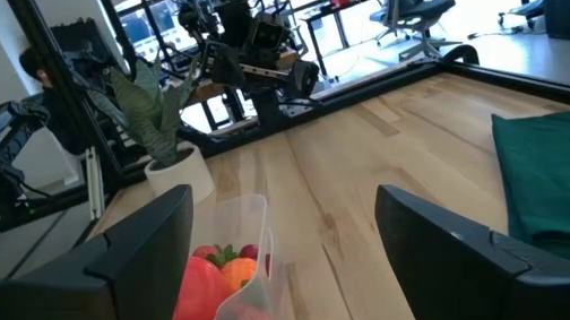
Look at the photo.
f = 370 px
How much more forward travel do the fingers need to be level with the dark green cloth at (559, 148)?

25.6 cm

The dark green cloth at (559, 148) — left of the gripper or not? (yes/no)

No

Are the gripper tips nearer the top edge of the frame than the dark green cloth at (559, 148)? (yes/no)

No

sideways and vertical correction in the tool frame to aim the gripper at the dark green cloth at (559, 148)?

29.9 cm to the right / 8.7 cm down

